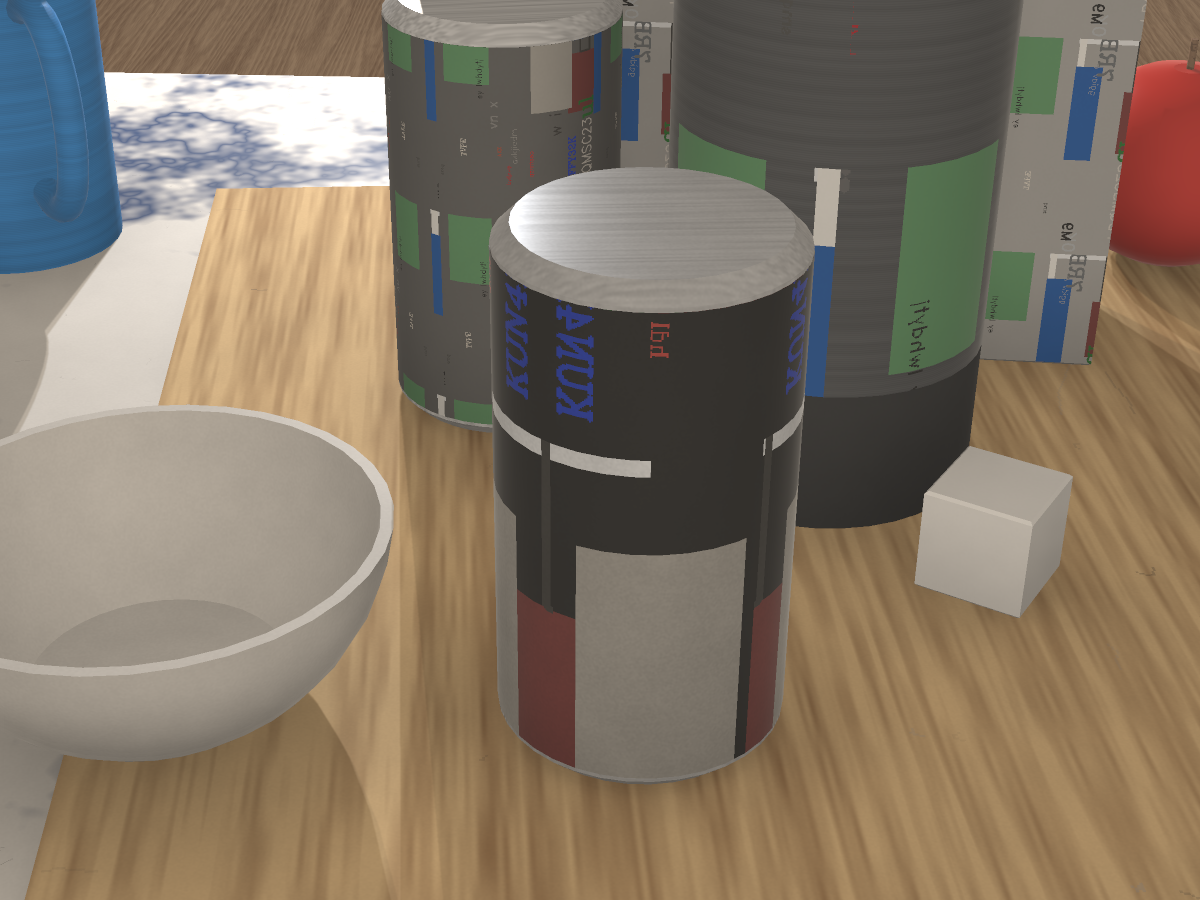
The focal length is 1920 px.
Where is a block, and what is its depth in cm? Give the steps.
Position in the image: (992, 530)
Edges: (971, 602), (1012, 458)
Apparent span = sqrt((1012 - 971)^2 + (602 - 458)^2) = 150 px
True span: about 3.9 cm
Depth = focal length * true span / apparent span = 1920 * 3.9 / 150 = 49.9 cm
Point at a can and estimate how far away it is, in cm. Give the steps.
Position in the image: (646, 466)
Edges: (652, 167), (652, 783)
Apparent span = 783 - 167 = 616 px
True span: about 13.3 cm
Depth = focal length * true span / apparent span = 1920 * 13.3 / 616 = 41.5 cm
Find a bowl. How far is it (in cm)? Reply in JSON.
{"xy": [178, 575], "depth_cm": 47.9}
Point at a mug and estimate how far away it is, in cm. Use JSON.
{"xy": [27, 140], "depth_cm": 63.9}
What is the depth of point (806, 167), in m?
0.468
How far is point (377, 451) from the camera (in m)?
0.551
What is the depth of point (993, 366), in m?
0.601
